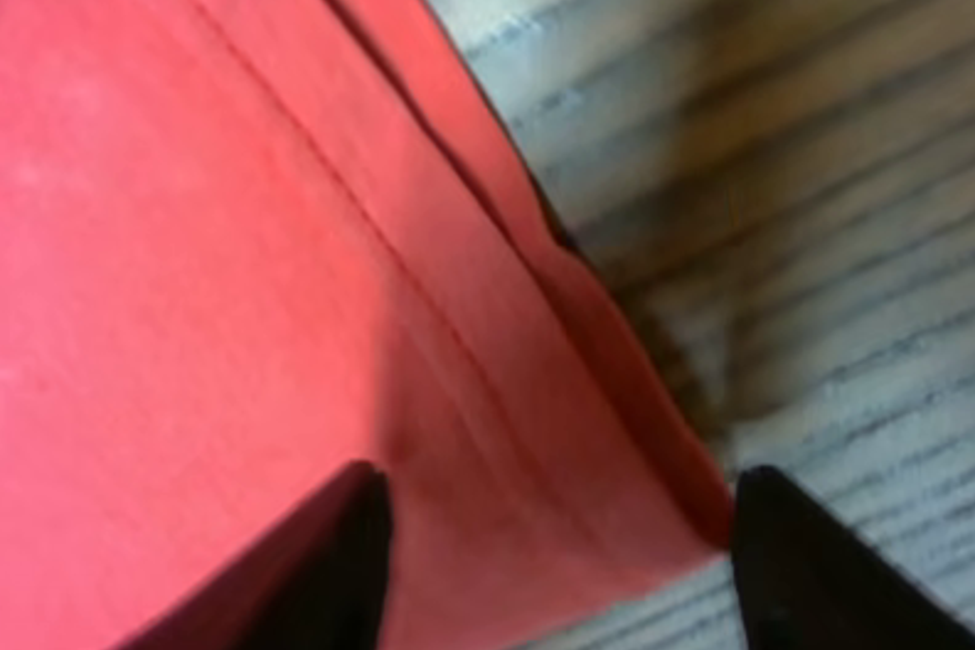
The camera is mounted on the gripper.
[request] What lateral and vertical jog brings the TCP onto the line toward the red cloth at (176, 269)? Roughly is fine. Don't use digits.
[reply] Five centimetres to the left, then two centimetres up.
[request] What's the approach-axis offset to the red cloth at (176, 269) from the fingertips? Roughly is fine. Don't use digits.
[reply] Two centimetres.
